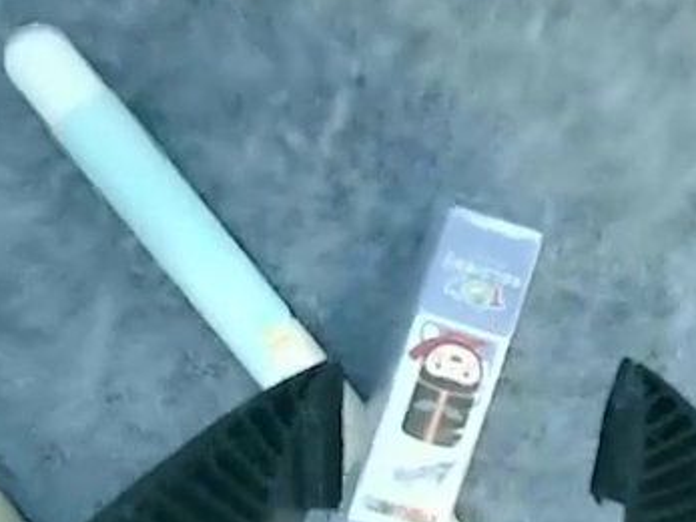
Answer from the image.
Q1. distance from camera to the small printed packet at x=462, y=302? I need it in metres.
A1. Approximately 0.141 metres.

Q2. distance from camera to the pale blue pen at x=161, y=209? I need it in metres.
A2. Approximately 0.154 metres.

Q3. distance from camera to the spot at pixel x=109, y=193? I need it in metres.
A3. Approximately 0.155 metres.

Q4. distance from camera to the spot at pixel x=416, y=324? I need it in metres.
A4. Approximately 0.141 metres.

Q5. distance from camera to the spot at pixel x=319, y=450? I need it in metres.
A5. Approximately 0.121 metres.

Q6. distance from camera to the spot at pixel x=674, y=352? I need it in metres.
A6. Approximately 0.155 metres.

